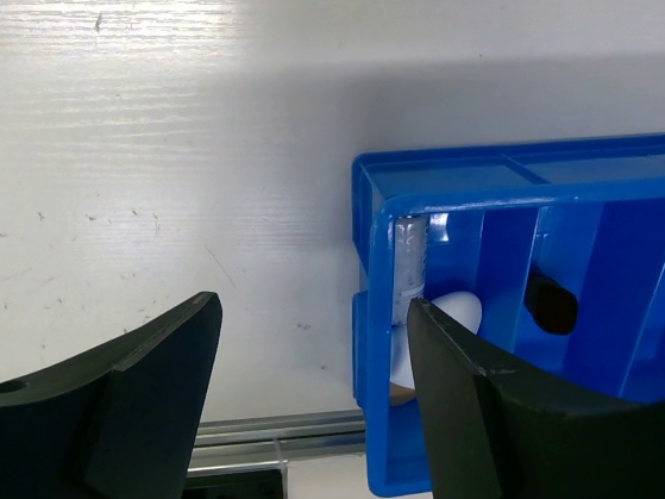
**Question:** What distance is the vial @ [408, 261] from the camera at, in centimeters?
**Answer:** 26 centimeters

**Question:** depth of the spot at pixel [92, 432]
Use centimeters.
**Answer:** 7 centimeters

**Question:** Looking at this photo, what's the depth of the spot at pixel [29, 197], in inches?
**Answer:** 10 inches

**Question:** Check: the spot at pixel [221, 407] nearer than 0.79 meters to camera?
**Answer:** Yes

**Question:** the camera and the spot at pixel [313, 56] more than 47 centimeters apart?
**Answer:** No

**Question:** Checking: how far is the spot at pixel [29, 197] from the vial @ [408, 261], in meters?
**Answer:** 0.21 meters

